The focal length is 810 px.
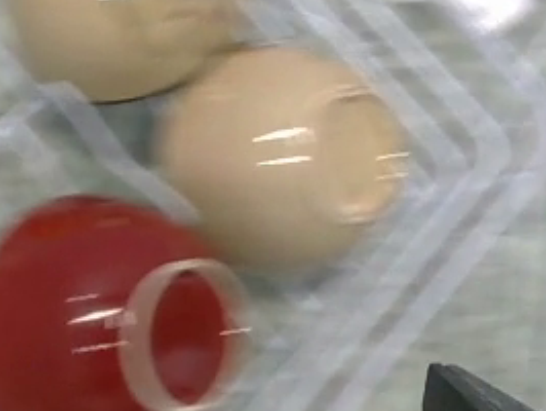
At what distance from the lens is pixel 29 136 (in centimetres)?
41.0

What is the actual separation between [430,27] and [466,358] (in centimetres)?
21.2

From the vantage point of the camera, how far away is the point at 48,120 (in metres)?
0.416

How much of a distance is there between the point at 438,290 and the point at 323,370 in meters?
0.091

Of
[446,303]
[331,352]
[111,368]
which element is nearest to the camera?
[111,368]

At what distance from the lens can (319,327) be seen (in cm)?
43.9

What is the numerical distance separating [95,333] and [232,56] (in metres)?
0.144

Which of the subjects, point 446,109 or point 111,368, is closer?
point 111,368

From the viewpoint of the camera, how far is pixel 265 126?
1.101 feet

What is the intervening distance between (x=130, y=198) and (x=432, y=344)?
0.627 feet

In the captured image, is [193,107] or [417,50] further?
[417,50]

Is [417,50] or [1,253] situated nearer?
[1,253]

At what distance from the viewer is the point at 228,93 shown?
13.62 inches

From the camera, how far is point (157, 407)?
28.5cm

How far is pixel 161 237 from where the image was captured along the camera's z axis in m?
0.303

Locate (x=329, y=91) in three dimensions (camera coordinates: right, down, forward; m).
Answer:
(0.023, -0.047, 0.343)

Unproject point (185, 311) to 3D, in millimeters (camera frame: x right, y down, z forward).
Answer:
(-33, 40, 298)

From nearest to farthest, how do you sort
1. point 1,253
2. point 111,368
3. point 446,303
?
point 111,368, point 1,253, point 446,303

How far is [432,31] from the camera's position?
0.532m

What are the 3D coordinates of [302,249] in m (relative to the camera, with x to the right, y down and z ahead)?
(0.013, 0.020, 0.353)

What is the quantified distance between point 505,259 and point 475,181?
0.170 ft

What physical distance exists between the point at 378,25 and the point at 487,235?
146 mm

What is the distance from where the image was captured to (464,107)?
0.523m
